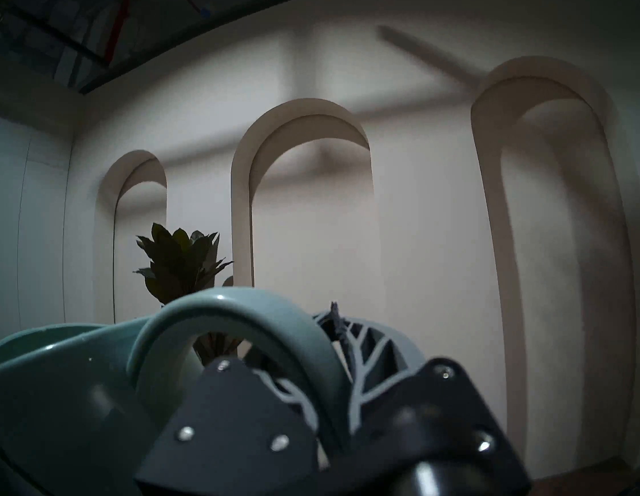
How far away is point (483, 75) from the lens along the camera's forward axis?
117.8cm

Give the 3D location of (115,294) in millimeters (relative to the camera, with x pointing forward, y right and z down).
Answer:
(2081, -1621, 374)

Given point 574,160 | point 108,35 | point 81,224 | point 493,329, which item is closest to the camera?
point 493,329

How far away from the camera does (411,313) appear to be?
3.991 ft

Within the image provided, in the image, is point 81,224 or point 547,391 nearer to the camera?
point 547,391

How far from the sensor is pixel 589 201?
45.14 inches

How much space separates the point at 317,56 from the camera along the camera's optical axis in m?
1.477

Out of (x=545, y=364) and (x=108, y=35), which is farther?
(x=108, y=35)

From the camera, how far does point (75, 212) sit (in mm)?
2033

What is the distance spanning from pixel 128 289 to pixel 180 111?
4.454 ft

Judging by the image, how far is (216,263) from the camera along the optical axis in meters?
1.438

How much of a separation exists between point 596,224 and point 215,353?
79.77 inches

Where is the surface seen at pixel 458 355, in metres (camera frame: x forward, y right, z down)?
(1.137, 0.590, 0.466)

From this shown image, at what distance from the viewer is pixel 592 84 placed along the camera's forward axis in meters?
1.025

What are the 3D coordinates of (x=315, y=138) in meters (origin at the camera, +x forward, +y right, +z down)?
(1.644, -0.029, -0.665)

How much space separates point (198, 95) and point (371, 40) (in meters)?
1.169

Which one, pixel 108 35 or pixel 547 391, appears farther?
pixel 108 35

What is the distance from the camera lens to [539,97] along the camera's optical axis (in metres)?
1.249

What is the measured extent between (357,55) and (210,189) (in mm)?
1134

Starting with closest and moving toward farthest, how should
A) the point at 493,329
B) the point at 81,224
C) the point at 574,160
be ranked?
the point at 493,329
the point at 574,160
the point at 81,224

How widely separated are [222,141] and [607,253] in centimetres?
219.4

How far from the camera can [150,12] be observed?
8.208 ft

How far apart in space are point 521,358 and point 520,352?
0.098 feet
